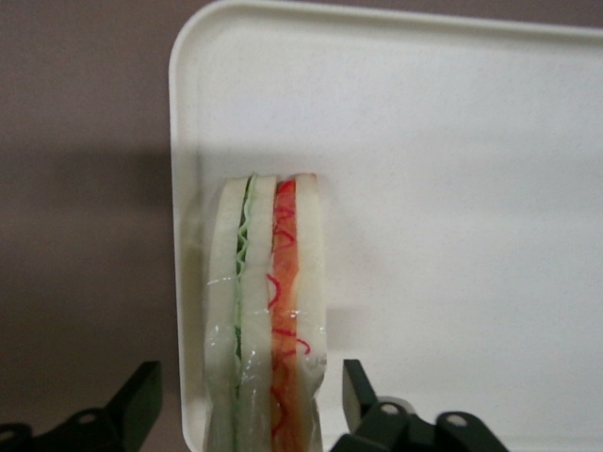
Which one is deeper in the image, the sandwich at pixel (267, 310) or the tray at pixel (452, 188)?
The tray

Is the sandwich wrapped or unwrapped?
Wrapped in clear plastic

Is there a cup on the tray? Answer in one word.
No

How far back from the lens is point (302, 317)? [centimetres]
13.0 cm

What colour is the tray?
The tray is white.

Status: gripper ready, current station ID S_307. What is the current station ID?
The current station ID is S_307.

